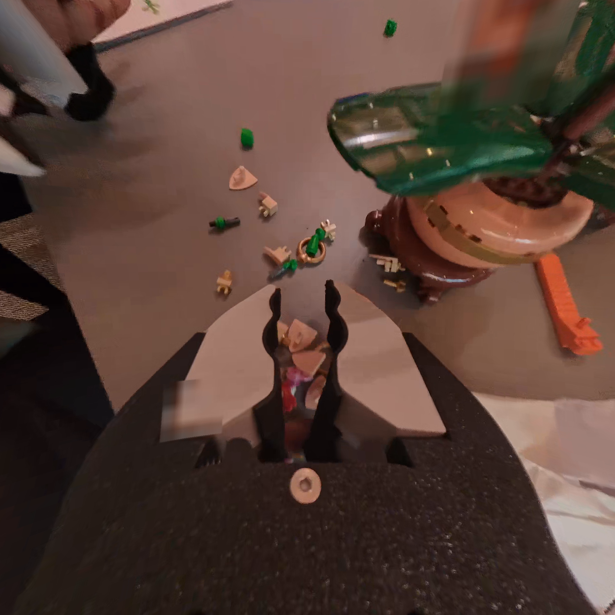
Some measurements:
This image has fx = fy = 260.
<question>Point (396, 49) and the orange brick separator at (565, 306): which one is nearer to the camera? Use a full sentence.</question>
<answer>Of point (396, 49) and the orange brick separator at (565, 306), nearest the camera position is the orange brick separator at (565, 306).</answer>
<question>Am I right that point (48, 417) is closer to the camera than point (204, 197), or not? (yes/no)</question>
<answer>No.</answer>
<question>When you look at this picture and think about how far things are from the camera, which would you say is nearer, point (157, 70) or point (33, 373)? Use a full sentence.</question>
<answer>Of point (157, 70) and point (33, 373), the one in front from the camera's view is point (157, 70).</answer>
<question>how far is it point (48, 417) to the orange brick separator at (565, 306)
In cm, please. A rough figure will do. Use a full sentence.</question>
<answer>The Euclidean distance from point (48, 417) to the orange brick separator at (565, 306) measures 41 cm.</answer>
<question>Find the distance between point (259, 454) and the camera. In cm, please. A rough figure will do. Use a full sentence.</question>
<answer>The z-distance from the camera to point (259, 454) is 14 cm.</answer>
